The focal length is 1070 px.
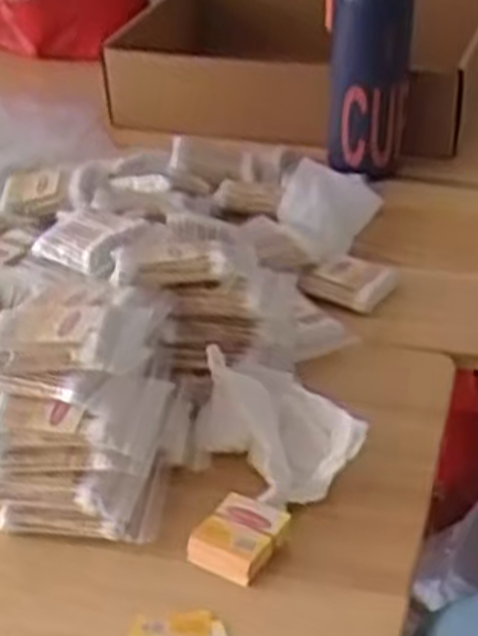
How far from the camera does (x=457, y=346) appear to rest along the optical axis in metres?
0.746

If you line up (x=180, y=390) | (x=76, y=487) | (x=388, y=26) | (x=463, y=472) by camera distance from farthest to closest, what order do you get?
(x=463, y=472) > (x=388, y=26) > (x=180, y=390) > (x=76, y=487)

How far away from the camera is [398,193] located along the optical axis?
95.5 cm

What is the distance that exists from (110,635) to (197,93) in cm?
61.0

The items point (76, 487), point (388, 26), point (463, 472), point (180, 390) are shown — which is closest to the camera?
point (76, 487)

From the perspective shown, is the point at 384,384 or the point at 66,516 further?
the point at 384,384

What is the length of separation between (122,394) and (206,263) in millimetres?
128

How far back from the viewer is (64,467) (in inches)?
23.35

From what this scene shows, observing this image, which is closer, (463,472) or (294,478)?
(294,478)

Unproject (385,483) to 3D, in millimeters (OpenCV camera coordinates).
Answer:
(88, 99, 632)

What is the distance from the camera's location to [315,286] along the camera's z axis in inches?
31.52

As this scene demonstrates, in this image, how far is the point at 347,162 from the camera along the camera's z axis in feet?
3.169

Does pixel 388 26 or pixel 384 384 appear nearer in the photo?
pixel 384 384

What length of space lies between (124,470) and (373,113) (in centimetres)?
48.1

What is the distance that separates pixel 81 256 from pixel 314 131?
0.372 metres

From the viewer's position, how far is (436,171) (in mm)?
994

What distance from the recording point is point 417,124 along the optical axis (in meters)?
1.052

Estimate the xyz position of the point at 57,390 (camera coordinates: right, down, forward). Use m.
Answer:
(-0.101, 0.040, 0.593)

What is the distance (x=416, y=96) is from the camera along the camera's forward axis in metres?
1.011

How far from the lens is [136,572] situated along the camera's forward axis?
583mm

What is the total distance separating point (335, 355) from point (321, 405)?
0.106 metres

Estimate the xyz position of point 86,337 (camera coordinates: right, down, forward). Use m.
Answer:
(-0.084, 0.011, 0.591)

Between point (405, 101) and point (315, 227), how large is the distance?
22.9 centimetres
